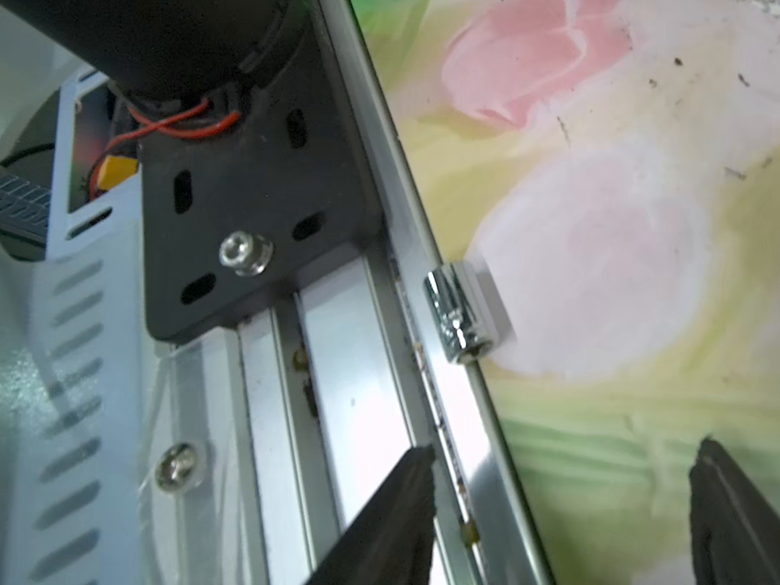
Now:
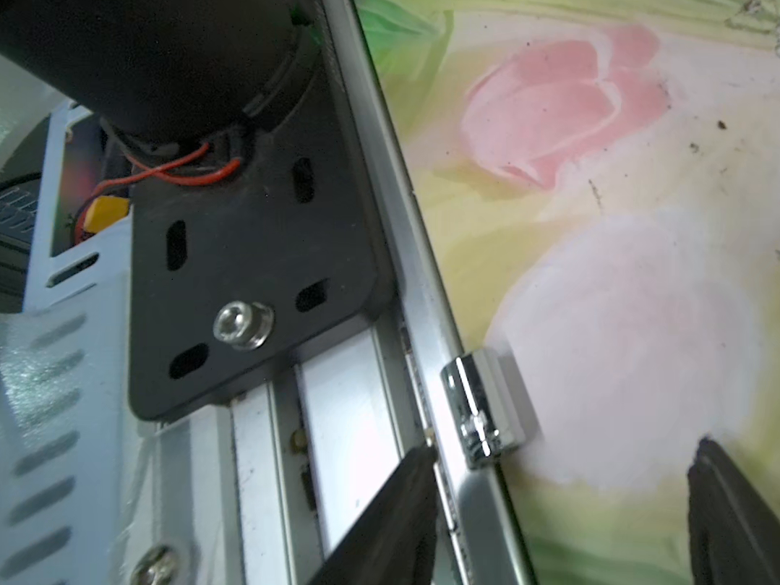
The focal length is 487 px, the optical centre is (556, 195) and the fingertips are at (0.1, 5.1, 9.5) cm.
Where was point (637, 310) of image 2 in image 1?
[600, 227]
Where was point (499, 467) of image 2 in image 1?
[477, 364]
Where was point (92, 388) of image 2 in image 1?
[112, 321]
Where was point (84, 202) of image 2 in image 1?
[95, 162]
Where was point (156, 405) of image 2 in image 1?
[171, 326]
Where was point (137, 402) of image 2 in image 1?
[153, 325]
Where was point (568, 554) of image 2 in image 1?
[539, 431]
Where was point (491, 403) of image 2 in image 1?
[469, 306]
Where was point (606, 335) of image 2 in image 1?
[573, 249]
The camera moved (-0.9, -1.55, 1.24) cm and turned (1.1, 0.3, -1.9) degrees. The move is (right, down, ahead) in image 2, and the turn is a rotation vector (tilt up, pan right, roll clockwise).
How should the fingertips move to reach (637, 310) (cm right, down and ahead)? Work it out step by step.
In image 1: (600, 227)
Lens distortion: small
Without the rotation = (600, 227) rotated by (-1.1, -0.3, 1.9) degrees = (596, 238)
Shift in y = 238 − 310 = -72 px
Pixels from centre = 238 − 195 = 43 px
Depth = (focal length × move down − pixels from centre × move ahead) / shift = (487 × (-1.55) − 43 × 1.24) / (-72) = (-754.85 − 53.32) / (-72) = -808.17 / (-72) = 11.2 cm
Right of the camera = (x − centre x) × depth / focal length = (637 − 556) × 11.2 / 487 = 1.9 cm
Down from the camera = (y − centre y) × depth / focal length = (310 − 195) × 11.2 / 487 = 2.6 cm
From the fingertips = (right, down, depth) − fingertips = (1.9, 2.6, 11.2) − (0.1, 5.1, 9.5) = (1.8, -2.5, 1.7) cm
Is that point where the fingertips would close? no
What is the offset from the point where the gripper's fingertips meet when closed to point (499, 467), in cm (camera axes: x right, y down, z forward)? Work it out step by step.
In image 1: (477, 364)
Lens distortion: small
Without the rotation = (477, 364) rotated by (-1.1, -0.3, 1.9) degrees = (468, 372)
Shift in y = 372 − 467 = -95 px
Pixels from centre = 372 − 195 = 177 px
Depth = (focal length × move down − pixels from centre × move ahead) / shift = (487 × (-1.55) − 177 × 1.24) / (-95) = (-754.85 − 219.48) / (-95) = -974.33 / (-95) = 10.3 cm
Right of the camera ≈ -1.2 cm
Down from the camera ≈ 5.4 cm
From the fingertips = (right, down, depth) − fingertips = (-1.2, 5.4, 10.3) − (0.1, 5.1, 9.5) = (-1.3, 0.3, 0.8) cm
Is that point where the fingertips would close? maybe
